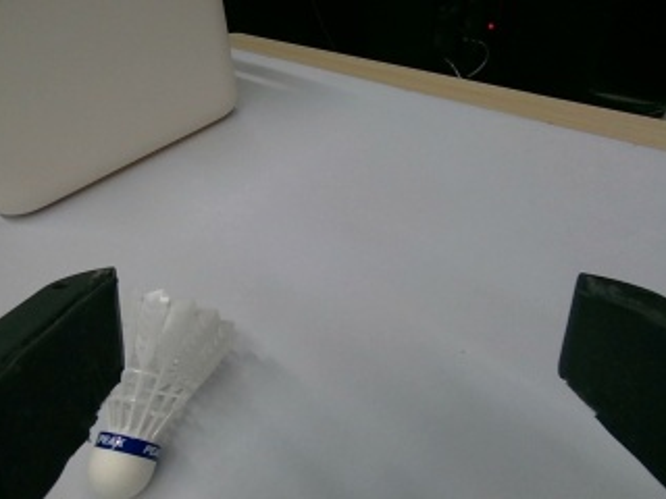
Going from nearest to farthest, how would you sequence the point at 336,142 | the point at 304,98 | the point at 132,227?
1. the point at 132,227
2. the point at 336,142
3. the point at 304,98

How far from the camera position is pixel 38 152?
1.014 feet

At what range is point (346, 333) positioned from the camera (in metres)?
0.232

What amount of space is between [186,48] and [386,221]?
22.3 cm

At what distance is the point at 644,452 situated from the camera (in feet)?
0.244

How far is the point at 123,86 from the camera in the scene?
33.4 centimetres

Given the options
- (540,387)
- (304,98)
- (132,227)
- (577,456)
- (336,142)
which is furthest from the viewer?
(304,98)

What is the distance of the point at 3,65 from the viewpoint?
269mm

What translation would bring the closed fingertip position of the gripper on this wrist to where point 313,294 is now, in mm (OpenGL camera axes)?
(-11, -19, -141)

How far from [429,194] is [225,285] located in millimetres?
152

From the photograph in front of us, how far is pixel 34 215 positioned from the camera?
0.333m

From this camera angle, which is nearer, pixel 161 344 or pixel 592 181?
pixel 161 344

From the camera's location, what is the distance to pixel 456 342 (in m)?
0.224

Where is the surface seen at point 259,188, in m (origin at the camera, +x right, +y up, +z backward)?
(-0.056, 0.046, -0.339)

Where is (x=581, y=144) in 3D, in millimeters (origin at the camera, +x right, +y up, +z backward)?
(183, 78, -349)

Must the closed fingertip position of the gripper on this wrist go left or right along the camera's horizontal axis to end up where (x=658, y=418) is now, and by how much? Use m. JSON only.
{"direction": "right", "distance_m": 0.049}

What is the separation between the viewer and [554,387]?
0.666 ft

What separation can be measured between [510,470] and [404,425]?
0.042 metres

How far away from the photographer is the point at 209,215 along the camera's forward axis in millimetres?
317

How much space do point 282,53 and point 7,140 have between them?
353mm

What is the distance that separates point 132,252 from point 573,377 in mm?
272

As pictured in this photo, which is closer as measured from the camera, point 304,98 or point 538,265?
point 538,265

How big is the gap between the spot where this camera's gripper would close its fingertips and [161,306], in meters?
0.103

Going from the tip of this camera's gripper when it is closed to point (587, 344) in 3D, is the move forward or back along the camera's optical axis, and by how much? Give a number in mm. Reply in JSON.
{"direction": "back", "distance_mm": 30}

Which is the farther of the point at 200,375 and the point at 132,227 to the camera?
the point at 132,227

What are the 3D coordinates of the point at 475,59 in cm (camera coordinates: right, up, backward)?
(43.8, 58.9, -143.5)

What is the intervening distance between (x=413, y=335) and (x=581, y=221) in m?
0.136
